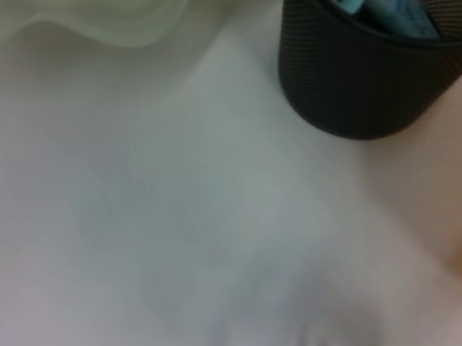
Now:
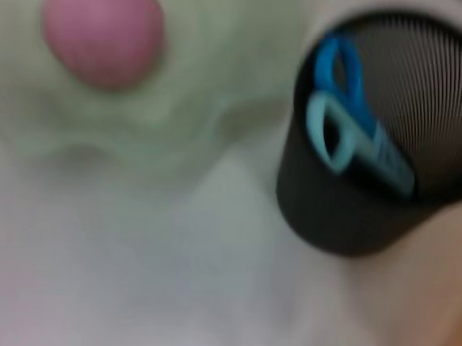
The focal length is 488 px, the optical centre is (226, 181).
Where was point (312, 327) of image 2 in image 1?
[327, 219]
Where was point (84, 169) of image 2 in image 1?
[61, 69]
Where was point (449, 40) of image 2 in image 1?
out of view
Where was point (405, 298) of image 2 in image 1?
[431, 178]
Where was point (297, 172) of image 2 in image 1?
[297, 30]
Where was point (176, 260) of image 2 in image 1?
[173, 160]
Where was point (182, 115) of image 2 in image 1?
out of view
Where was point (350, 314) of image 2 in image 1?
[369, 202]
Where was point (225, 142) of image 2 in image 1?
[217, 23]
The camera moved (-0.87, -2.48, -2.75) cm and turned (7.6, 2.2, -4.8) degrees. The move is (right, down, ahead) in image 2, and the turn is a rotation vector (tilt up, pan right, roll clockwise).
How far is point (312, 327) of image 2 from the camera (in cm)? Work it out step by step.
Match in image 1: (327, 219)
Lens distortion: small
With the camera's turn undone = (327, 219) rotated by (-7.6, -2.2, 4.8) degrees = (303, 292)
Disparity in y = 292 - 327 = -35 px
Pixels from centre = 292 - 181 = 111 px
Depth = (focal length × move down - pixels from centre × move ahead) / disparity = (488 × (-2.48) - 111 × (-2.75)) / (-35) = (-1210.24 - (-305.25)) / (-35) = -904.99 / (-35) = 25.9 cm
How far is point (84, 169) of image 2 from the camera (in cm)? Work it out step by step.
Match in image 1: (61, 69)
Lens distortion: small
With the camera's turn undone = (61, 69) rotated by (-7.6, -2.2, 4.8) degrees = (51, 120)
Disparity in y = 120 - 169 = -49 px
Pixels from centre = 120 - 181 = -61 px
Depth = (focal length × move down - pixels from centre × move ahead) / disparity = (488 × (-2.48) - (-61) × (-2.75)) / (-49) = (-1210.24 - 167.75) / (-49) = -1377.99 / (-49) = 28.1 cm
